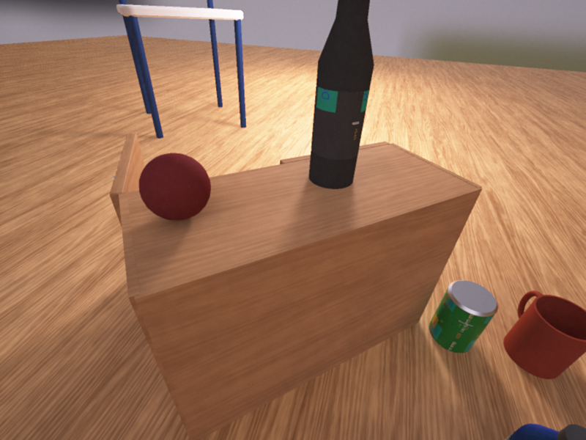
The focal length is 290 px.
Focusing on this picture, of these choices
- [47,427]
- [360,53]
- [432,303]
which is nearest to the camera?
[360,53]

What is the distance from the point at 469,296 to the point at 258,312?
364 millimetres

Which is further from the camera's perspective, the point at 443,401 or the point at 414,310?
the point at 414,310

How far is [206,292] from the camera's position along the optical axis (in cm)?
25.3

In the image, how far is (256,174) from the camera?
1.293 ft

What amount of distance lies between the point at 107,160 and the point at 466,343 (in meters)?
1.203

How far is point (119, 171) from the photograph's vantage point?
0.386 meters

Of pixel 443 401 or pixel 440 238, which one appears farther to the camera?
pixel 443 401

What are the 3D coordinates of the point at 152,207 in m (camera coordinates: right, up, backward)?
(-0.129, 0.012, -0.270)

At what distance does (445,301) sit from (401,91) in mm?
2154

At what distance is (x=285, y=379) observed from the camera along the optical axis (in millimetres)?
418

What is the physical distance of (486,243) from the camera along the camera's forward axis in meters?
0.765

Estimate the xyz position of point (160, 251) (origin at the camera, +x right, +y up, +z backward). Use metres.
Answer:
(-0.120, -0.028, -0.265)

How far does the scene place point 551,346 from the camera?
0.444 m

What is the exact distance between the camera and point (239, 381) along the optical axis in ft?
1.185

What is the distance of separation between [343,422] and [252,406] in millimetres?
132

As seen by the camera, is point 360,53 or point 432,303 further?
point 432,303

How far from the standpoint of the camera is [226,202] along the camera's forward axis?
33.5cm

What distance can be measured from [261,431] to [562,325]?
52.0 centimetres

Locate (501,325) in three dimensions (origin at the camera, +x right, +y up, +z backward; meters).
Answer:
(0.398, -0.202, -0.560)

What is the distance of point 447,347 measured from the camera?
1.666 feet

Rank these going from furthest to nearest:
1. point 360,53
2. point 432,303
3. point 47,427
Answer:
point 432,303 > point 47,427 > point 360,53

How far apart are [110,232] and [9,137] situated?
92.2cm
